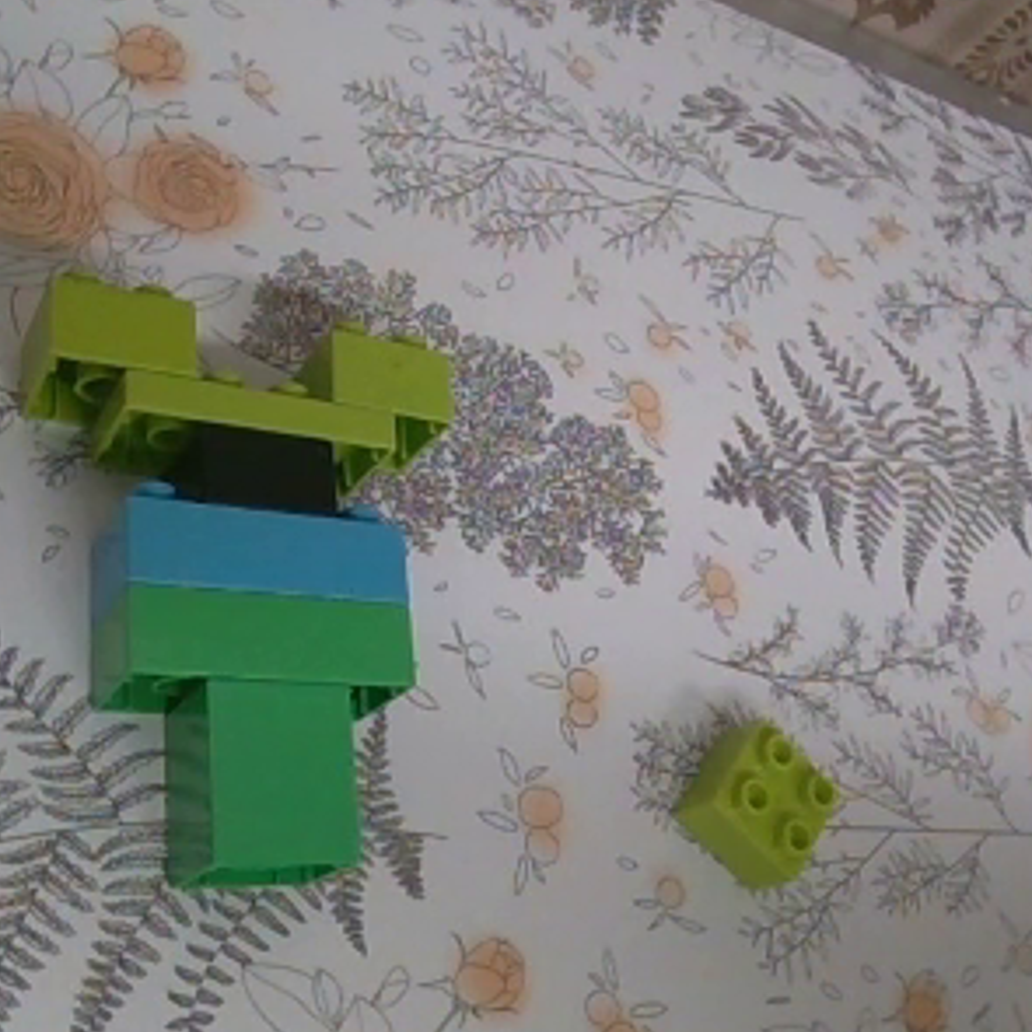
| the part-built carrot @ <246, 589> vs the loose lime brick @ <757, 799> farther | The loose lime brick. |
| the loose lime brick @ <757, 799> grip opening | 0.038 meters. |
